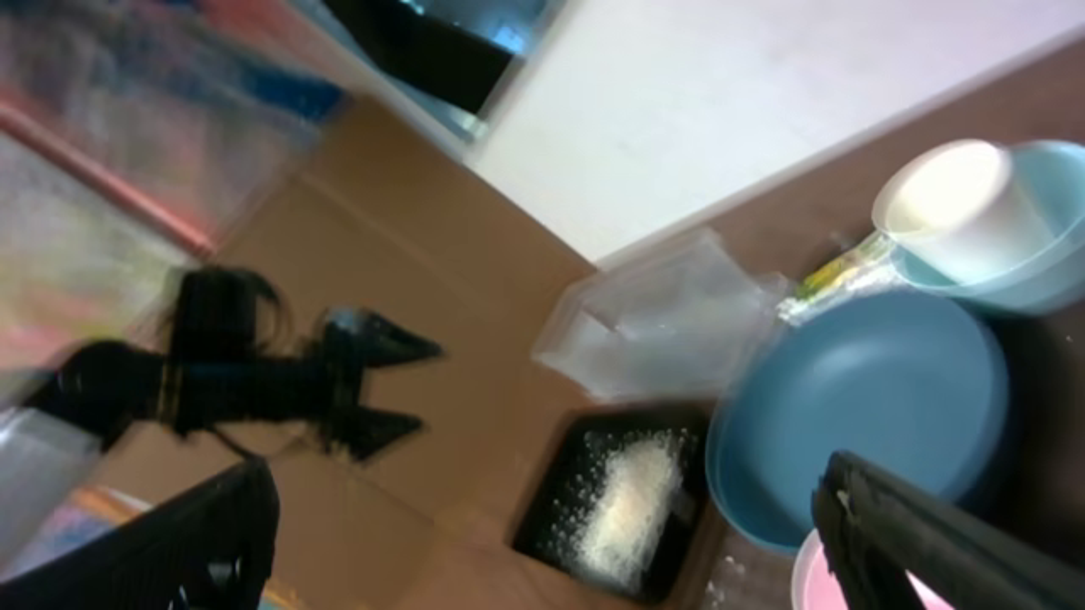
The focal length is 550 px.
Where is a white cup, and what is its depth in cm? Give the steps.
Position in the image: (955, 209)
Edge pixels: (924, 155), (989, 276)
Size in the image = sqrt((989 - 924)^2 + (276 - 155)^2) = 137 px
Physical size ≈ 8.9 cm
Distance from the camera = focal length * physical size / size in the image = 550 * 8.9 / 137 = 35.7 cm
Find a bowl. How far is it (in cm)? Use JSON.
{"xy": [1038, 287], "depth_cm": 32.4}
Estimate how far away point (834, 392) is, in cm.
42.3
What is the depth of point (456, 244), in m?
1.110
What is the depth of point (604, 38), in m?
0.712
